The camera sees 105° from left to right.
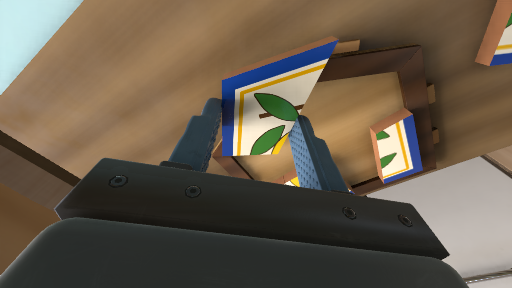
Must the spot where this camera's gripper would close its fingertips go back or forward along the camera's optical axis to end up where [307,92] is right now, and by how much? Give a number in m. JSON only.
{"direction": "back", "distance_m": 0.019}

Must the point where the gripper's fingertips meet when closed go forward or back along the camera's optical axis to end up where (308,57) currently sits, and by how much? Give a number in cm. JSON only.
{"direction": "back", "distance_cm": 3.2}

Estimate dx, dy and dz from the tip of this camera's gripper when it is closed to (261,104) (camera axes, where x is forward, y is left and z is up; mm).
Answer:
(-14, -3, 8)

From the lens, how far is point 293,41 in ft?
0.52

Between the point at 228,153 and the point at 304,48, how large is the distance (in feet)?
0.31

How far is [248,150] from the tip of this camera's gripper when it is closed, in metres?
0.03

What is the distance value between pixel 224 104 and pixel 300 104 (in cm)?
5.3

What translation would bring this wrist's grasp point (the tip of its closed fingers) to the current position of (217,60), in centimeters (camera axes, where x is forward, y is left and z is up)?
(1.6, 3.3, 5.1)

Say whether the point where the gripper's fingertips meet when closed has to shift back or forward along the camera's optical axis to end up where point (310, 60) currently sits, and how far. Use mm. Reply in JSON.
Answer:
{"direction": "back", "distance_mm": 31}

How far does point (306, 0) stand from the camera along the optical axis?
143 millimetres

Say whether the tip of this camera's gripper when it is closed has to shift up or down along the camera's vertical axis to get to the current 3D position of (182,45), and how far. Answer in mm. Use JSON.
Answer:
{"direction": "up", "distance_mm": 60}

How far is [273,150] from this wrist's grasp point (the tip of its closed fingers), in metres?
0.03

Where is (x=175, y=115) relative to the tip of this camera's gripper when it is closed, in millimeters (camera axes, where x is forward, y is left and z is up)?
(46, 81, 9)

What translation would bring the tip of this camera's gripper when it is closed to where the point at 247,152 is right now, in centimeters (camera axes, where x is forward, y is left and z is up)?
(1.1, 0.8, -2.7)

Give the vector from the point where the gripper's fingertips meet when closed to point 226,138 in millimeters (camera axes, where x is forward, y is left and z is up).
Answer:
(3, 24, -15)

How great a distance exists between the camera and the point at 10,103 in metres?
0.19

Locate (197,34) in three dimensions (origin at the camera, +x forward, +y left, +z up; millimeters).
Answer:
(156, 46, 86)

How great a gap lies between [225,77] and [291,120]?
55 mm

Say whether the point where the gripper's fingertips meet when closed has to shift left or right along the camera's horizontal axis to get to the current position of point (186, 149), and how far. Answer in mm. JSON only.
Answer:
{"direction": "left", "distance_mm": 33}

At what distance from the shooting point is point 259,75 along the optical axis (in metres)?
0.12
